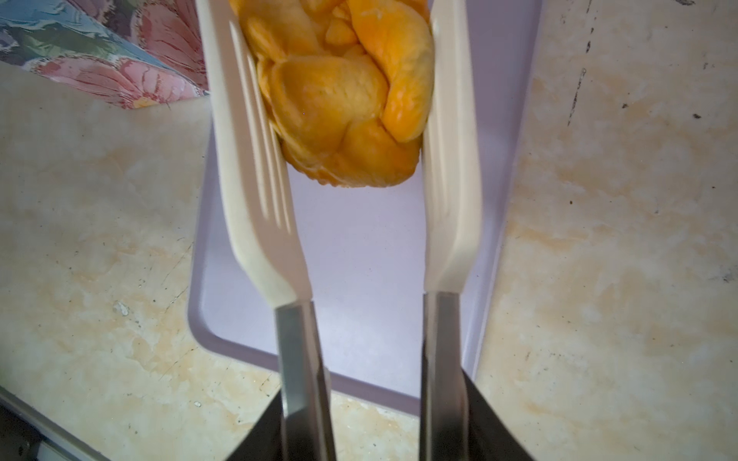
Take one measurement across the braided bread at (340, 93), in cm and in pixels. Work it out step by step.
Real size ≈ 5.1 cm
Opposite edges: (262, 93), (431, 93)
Size in the image = 431 − 262 = 169 px
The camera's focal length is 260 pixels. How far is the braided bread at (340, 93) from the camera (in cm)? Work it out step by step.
Distance = focal length × real size ÷ size in the image = 260 × 5.1 ÷ 169 = 7.8 cm
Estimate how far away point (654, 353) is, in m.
0.195
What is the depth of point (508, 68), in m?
0.204
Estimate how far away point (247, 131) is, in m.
0.071
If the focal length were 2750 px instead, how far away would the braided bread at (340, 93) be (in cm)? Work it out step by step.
Distance = focal length × real size ÷ size in the image = 2750 × 5.1 ÷ 169 = 83.0 cm
